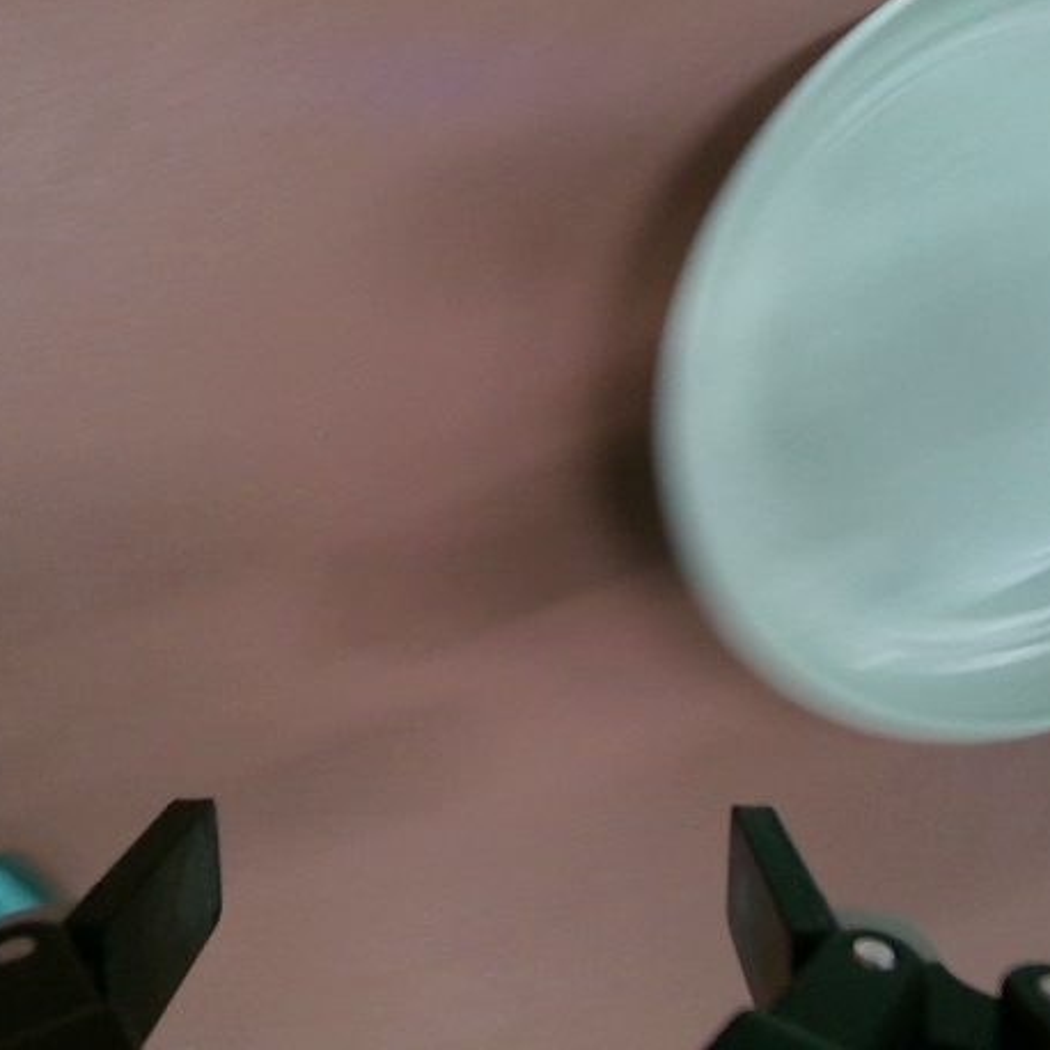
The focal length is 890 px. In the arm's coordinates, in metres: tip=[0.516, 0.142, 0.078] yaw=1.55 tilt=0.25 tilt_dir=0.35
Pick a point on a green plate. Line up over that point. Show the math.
Green plate: pixel (947, 409)
Going straight down, the gripper lands at: (468, 618)
Gap right in the image ≈ 0.127 m
Gap up in the image ≈ 0.056 m
Image right, in the arm's axes = (cos(yaw), sin(yaw)) = (cos(1.55), sin(1.55)) = (0.021, 1.000)
Image up, in the arm's axes = (-sin(yaw), cos(yaw)) = (-1.000, 0.021)
Move = gap right × image right + gap up × image up = 0.127 × (0.021, 1.000) + 0.056 × (-1.000, 0.021) = (-0.053, 0.128) m
New position = tip + move = (0.516, 0.142) + (-0.053, 0.128) = (0.463, 0.270) m
Distance to move = √((-0.053)² + 0.128²) = 0.139 m
Lined up already (within 0.02 m)? 0.139 ≥ 0.02, so no
